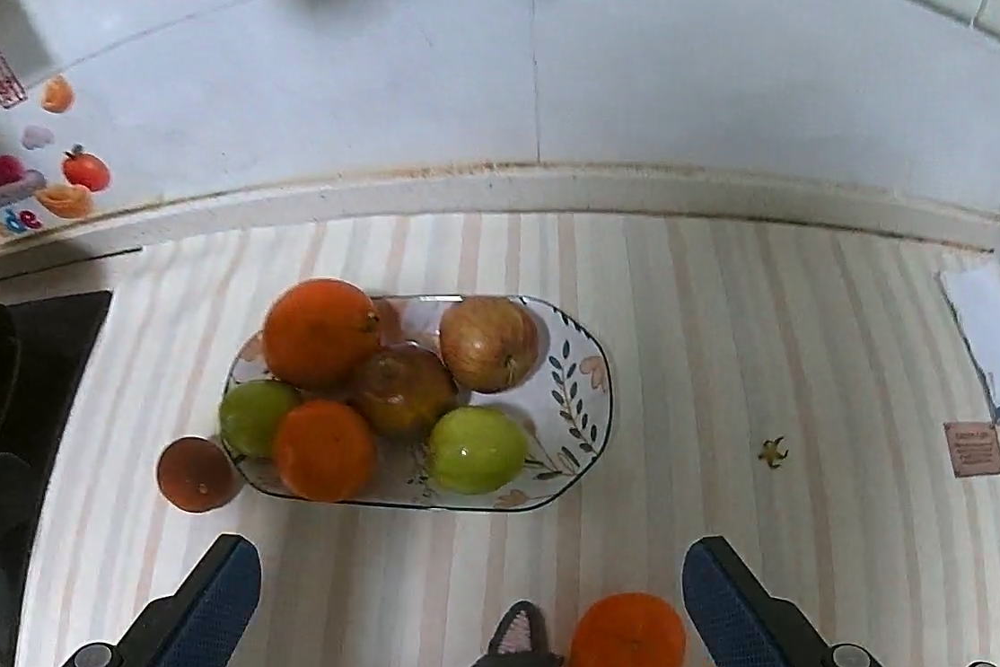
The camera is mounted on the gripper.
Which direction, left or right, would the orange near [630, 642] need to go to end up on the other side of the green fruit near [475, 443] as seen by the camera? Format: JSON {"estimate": "left"}
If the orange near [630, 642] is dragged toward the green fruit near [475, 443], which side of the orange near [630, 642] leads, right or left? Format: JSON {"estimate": "left"}
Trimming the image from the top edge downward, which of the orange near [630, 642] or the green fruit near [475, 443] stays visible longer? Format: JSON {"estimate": "the orange"}
